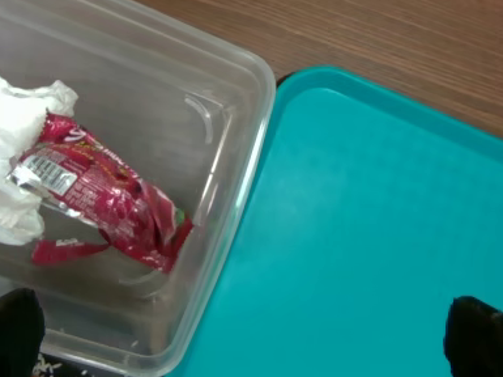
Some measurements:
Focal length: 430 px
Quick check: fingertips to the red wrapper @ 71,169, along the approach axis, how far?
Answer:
~15 centimeters.
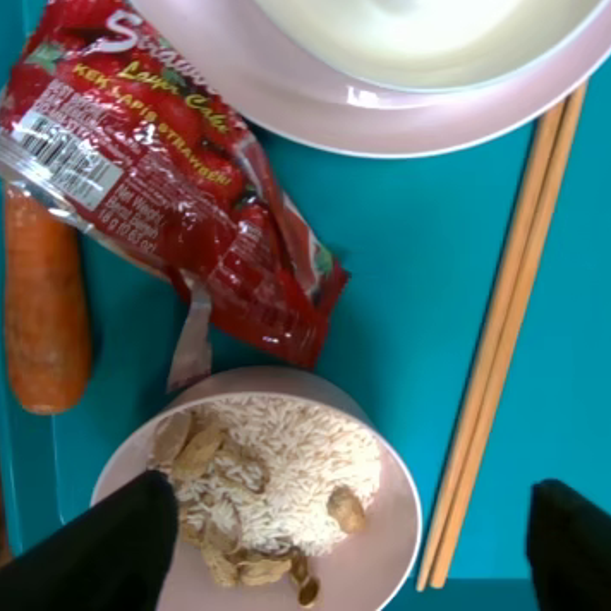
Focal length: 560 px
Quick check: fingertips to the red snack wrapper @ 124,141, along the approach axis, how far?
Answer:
~12 centimeters.
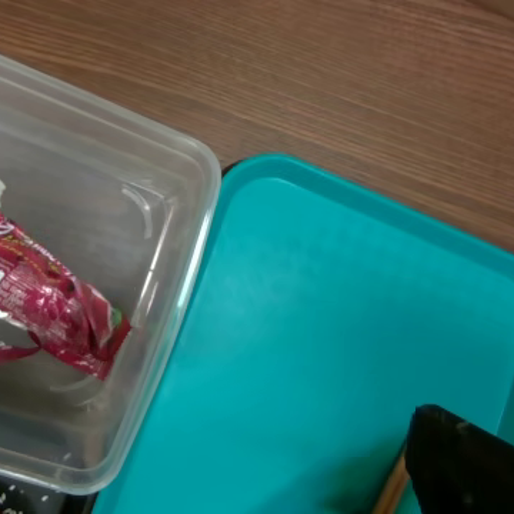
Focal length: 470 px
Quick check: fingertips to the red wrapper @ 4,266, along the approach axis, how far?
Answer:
~15 centimeters.
